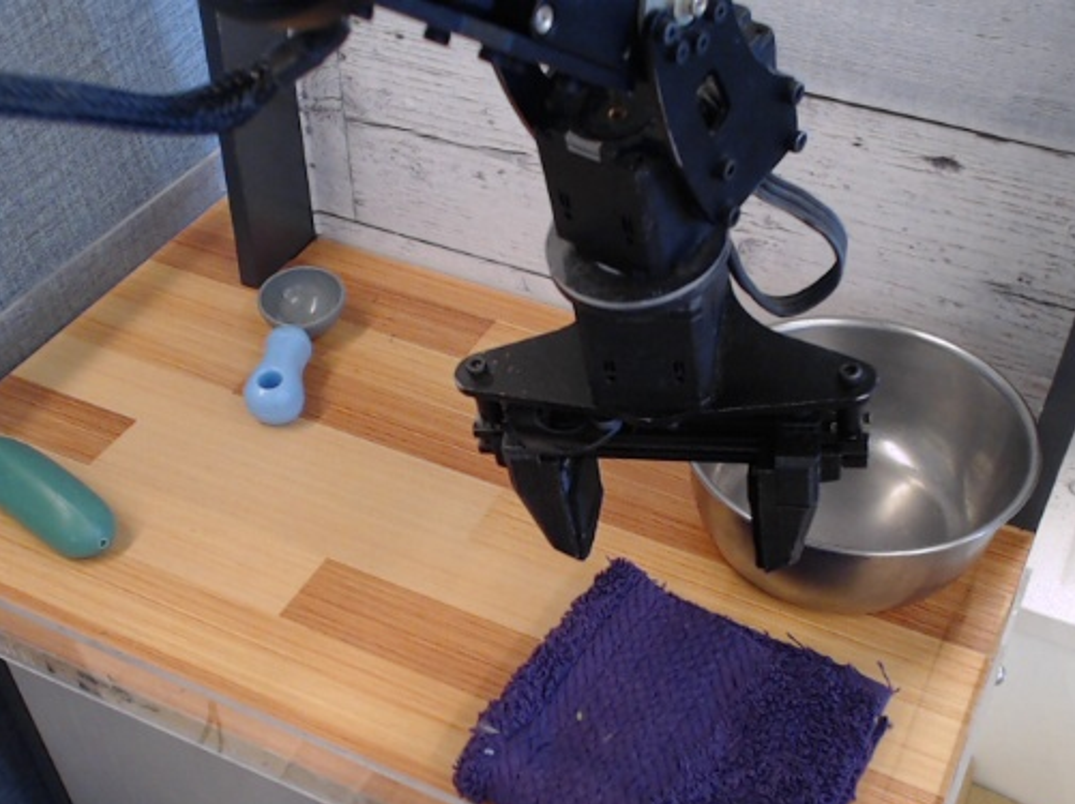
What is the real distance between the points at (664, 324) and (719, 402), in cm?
3.1
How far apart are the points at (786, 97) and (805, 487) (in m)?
0.096
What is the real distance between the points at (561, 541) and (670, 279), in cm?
10.8
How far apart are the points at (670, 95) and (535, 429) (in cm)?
11.8
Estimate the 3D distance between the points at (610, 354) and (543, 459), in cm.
4.2
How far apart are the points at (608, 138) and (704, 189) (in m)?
0.021
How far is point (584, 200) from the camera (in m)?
0.265
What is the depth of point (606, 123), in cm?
25.1
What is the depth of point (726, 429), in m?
0.326
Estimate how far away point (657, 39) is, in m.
0.218
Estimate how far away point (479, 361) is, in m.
0.330
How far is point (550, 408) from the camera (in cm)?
33.5
